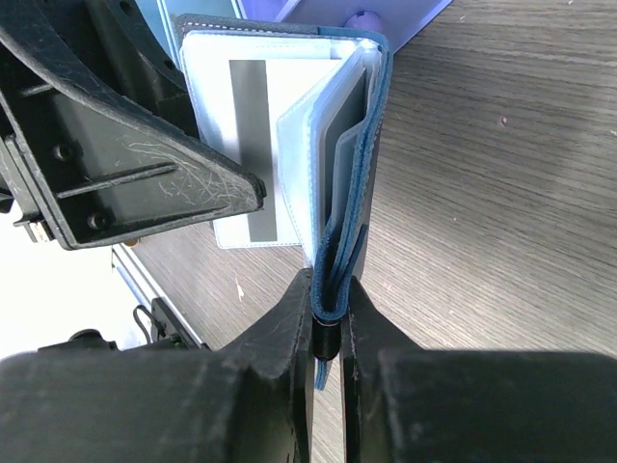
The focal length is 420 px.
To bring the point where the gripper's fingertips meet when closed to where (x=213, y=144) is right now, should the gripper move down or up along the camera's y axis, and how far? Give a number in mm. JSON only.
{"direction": "up", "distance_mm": 51}

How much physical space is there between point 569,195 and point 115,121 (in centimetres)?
18.2

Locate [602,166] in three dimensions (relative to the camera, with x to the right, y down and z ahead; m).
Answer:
(0.114, -0.025, 0.154)

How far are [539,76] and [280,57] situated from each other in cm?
11.0

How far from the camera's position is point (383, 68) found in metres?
0.12

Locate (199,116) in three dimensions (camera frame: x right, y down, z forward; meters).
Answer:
(-0.041, -0.043, 0.159)

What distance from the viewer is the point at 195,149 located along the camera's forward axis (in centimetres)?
16.2

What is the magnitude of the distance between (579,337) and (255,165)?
0.15m

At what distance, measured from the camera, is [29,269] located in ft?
2.20

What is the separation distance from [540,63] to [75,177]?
198 millimetres

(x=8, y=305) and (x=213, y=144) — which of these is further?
(x=8, y=305)

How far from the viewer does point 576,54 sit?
157 mm

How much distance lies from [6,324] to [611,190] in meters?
0.81

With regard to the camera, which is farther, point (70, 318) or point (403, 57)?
point (70, 318)

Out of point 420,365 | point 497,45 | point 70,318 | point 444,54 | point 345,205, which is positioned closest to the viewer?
point 420,365

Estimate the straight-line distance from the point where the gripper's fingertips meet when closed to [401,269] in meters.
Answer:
0.10

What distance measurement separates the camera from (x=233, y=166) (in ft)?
0.54

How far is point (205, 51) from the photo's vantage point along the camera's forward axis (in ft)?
0.47

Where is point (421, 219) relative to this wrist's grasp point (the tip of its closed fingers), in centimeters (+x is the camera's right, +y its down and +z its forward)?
(5.4, -2.4, 7.5)

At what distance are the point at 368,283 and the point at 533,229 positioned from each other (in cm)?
11.0

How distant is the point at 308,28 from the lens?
14.0 centimetres

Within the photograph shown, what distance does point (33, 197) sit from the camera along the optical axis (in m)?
0.18

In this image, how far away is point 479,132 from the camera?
193mm

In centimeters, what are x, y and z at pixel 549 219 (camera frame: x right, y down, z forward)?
(10.4, -0.5, 17.1)

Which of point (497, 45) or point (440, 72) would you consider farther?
point (440, 72)

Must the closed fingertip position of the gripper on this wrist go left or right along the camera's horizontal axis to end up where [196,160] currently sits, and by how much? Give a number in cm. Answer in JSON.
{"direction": "left", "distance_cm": 5.1}

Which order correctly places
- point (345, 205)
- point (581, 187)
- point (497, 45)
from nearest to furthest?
1. point (345, 205)
2. point (581, 187)
3. point (497, 45)
